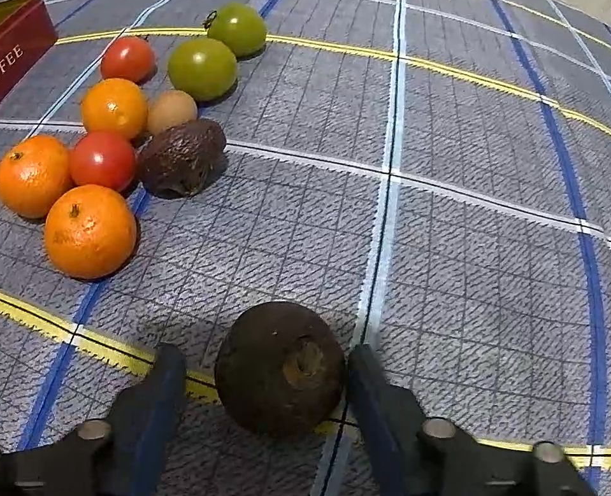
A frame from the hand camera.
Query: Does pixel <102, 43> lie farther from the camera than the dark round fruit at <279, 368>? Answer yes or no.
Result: yes
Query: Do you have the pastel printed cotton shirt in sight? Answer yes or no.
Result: no
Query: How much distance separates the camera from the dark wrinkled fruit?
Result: I'd estimate 5.6 inches.
